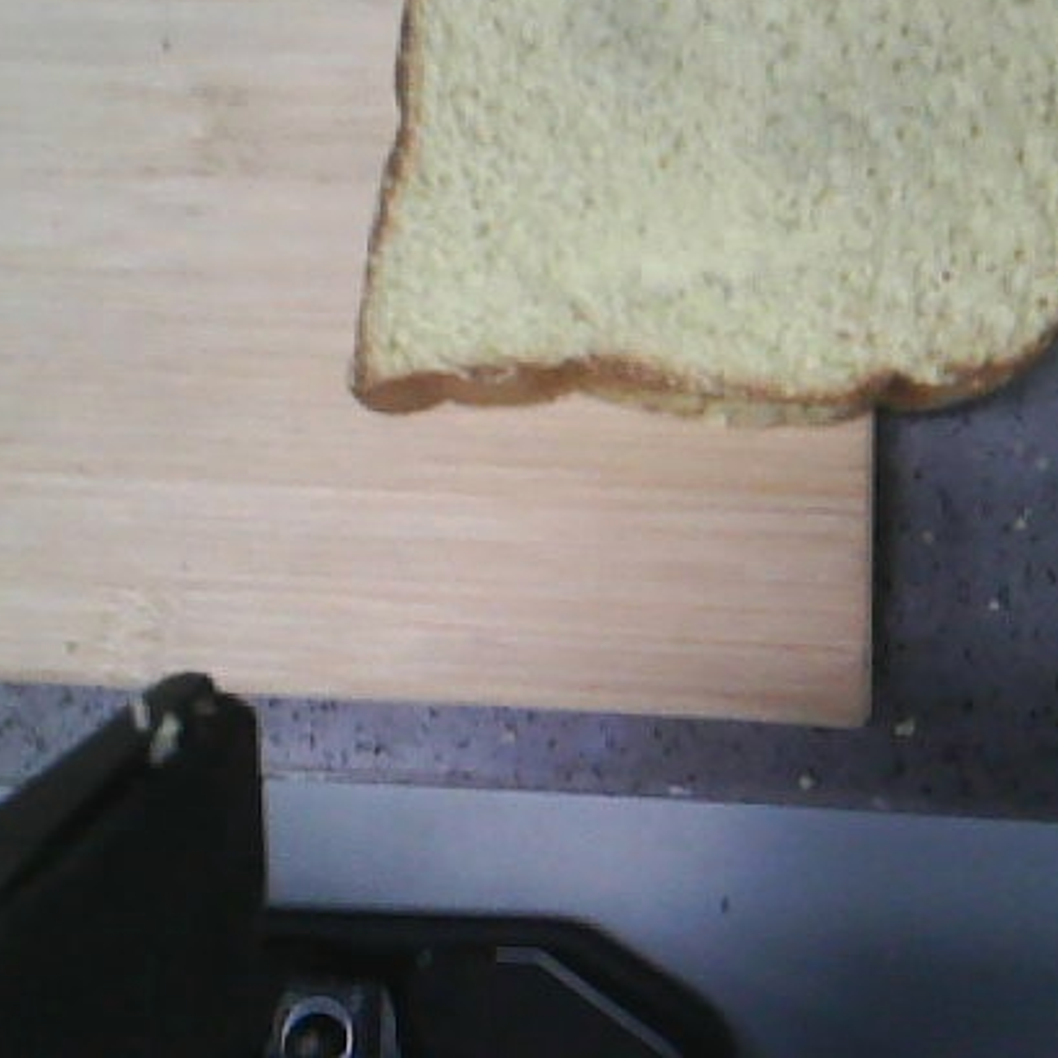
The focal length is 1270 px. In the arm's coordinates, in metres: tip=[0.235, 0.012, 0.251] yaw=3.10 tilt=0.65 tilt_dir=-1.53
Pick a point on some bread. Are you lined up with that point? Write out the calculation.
Bread: at (741, 159)
Spot straight below the gripper: (711, 769)
Gap right in the image ≈ 0.010 m
Gap up in the image ≈ 0.115 m
Image right, in the arm's axes = (cos(yaw), sin(yaw)) = (cos(3.10), sin(3.10)) = (-0.999, 0.042)
Image up, in the arm's axes = (-sin(yaw), cos(yaw)) = (-0.042, -0.999)
Move = gap right × image right + gap up × image up = 0.010 × (-0.999, 0.042) + 0.115 × (-0.042, -0.999) = (-0.015, -0.114) m
New position = tip + move = (0.235, 0.012) + (-0.015, -0.114) = (0.220, -0.102) m
Distance to move = √((-0.015)² + (-0.114)²) = 0.115 m
Lined up (within 0.02 m)? 0.115 ≥ 0.02, so no
